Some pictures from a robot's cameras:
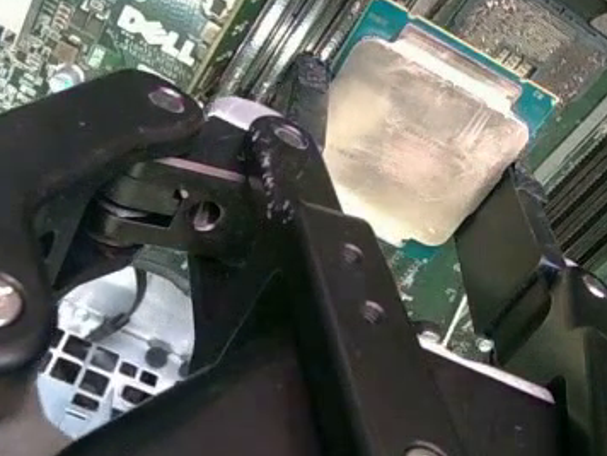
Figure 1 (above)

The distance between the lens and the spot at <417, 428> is 7 cm.
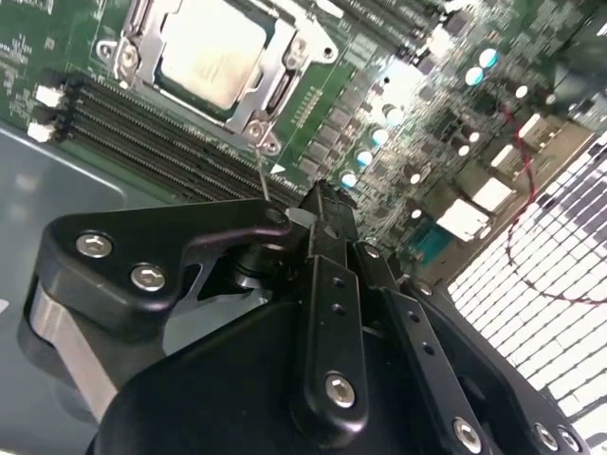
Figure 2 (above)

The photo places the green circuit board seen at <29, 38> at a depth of 18 cm.
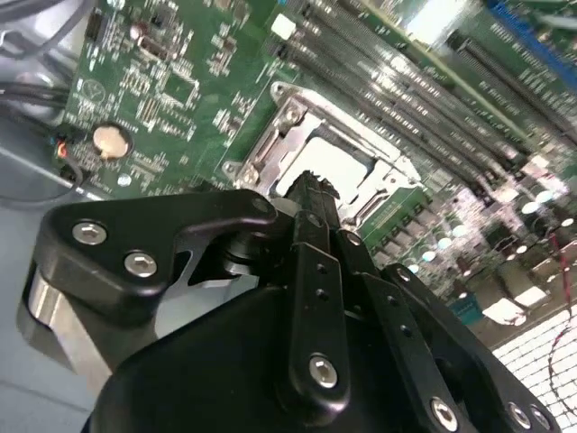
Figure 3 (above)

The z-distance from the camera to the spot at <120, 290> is 6 cm.
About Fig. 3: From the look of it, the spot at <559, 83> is 18 cm from the camera.
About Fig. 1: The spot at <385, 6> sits 13 cm from the camera.
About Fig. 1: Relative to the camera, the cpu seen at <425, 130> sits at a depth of 14 cm.
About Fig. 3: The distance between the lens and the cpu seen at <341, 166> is 20 cm.
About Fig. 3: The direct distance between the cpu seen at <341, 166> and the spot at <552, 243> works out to 14 cm.
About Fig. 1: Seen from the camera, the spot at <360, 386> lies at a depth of 7 cm.
